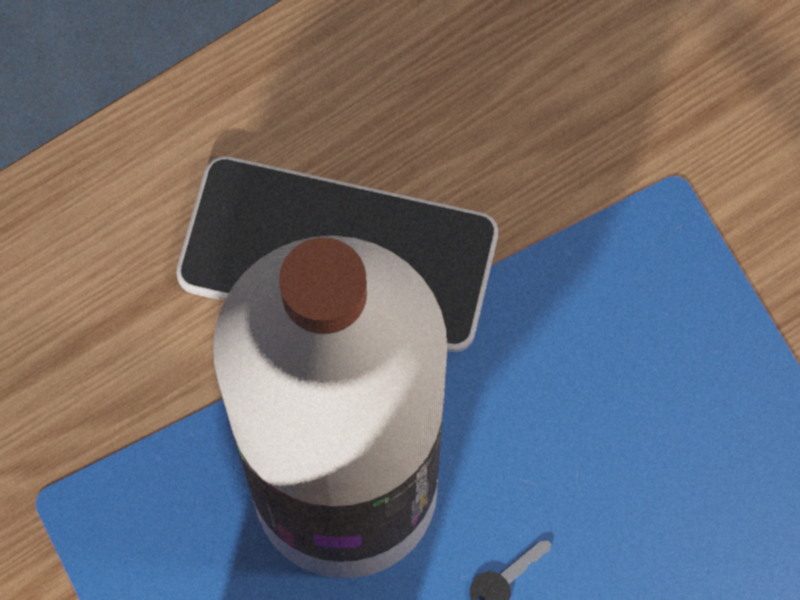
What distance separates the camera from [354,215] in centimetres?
106.3

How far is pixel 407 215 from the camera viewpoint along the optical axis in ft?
3.486

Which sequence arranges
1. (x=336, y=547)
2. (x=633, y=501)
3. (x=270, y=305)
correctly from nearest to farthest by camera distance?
(x=270, y=305) → (x=336, y=547) → (x=633, y=501)

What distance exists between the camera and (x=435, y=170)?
1.080 metres

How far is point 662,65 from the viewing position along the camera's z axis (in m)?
1.098

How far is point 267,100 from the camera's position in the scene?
109.2cm

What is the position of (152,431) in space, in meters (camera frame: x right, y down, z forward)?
(-0.120, 0.064, 1.038)

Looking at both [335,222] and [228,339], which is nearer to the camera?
[228,339]

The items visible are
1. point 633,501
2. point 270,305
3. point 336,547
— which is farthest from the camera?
point 633,501

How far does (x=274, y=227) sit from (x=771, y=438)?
0.264 metres

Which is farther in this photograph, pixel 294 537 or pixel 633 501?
pixel 633 501

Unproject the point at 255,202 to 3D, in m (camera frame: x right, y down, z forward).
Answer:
(-0.072, -0.048, 1.065)

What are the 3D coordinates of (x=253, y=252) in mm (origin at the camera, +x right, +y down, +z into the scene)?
(-72, -23, 1057)

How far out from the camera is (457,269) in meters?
1.054

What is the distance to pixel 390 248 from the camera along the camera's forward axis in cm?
105.7

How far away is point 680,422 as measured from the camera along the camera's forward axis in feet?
3.405

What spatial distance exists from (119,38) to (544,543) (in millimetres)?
1119

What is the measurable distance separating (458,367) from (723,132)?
18.4 cm

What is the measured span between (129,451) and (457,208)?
0.658ft

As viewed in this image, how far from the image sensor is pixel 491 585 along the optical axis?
1.010 meters

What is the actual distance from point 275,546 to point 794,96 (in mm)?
349

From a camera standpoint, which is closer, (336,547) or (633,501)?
(336,547)

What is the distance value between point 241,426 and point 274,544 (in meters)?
0.217
